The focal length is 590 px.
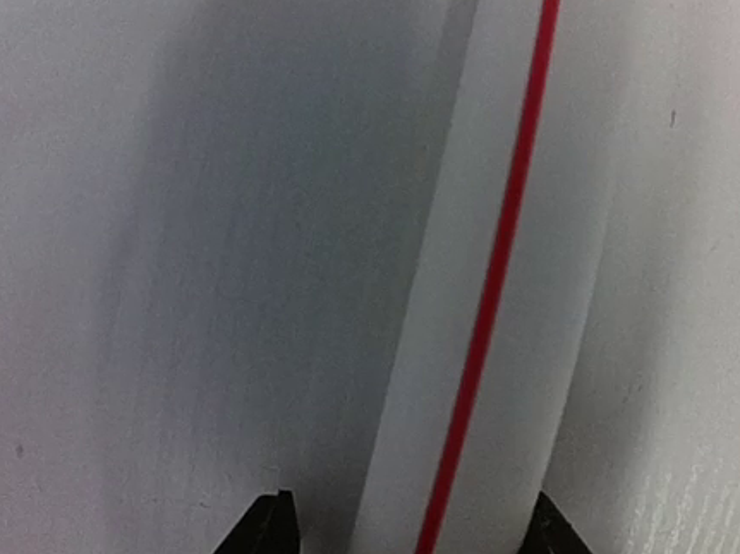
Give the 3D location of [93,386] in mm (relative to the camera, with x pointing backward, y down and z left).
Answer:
(-107, 23, 55)

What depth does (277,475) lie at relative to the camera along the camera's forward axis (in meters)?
0.10

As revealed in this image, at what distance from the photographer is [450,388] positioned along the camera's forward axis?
71mm

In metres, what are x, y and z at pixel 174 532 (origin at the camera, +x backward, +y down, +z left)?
(-0.106, 0.052, 0.040)

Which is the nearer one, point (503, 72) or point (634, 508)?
point (503, 72)

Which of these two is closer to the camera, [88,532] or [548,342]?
[548,342]

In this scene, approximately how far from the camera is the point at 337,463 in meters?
0.10

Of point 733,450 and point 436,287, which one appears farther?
point 733,450

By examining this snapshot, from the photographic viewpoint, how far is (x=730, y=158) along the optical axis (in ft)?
0.31

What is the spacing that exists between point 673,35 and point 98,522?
152 mm

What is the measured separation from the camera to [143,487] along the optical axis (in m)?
0.11

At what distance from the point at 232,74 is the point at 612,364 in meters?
0.09

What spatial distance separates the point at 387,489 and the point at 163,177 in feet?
0.23

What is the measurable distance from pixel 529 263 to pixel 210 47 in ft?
0.24

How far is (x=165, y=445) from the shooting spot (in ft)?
0.35

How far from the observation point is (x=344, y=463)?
0.337 ft

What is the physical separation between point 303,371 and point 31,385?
0.06 meters

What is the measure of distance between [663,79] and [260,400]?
96 millimetres

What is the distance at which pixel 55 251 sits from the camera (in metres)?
0.11

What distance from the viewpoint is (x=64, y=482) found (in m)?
0.11

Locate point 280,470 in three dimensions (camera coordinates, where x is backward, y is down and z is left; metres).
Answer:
(-0.104, 0.036, 0.017)
